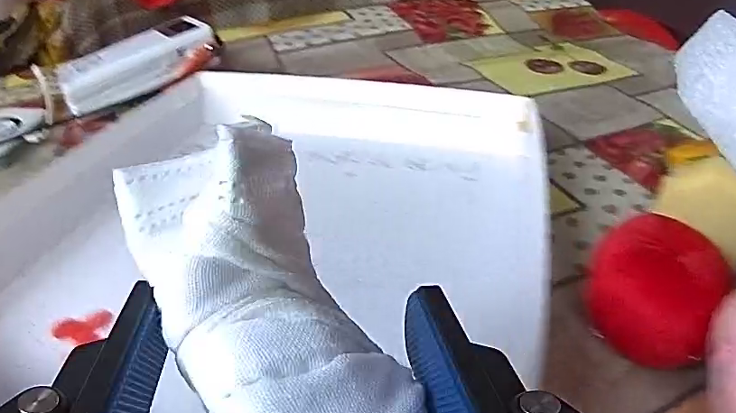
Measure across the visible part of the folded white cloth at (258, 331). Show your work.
True size ≈ 3.4 cm
Edge pixels: (179, 374), (329, 294)
Size in the image = √((329 - 179)² + (374 - 294)²) = 170 px
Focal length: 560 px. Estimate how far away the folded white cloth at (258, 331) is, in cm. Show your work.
Distance from the camera = focal length · true size / size in the image = 560 · 3.4 / 170 = 11.2 cm
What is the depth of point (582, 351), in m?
0.200
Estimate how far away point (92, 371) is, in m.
0.086
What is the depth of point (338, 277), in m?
0.256
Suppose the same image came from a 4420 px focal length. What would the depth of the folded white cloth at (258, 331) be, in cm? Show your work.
Distance from the camera = focal length · true size / size in the image = 4420 · 3.4 / 170 = 88.4 cm
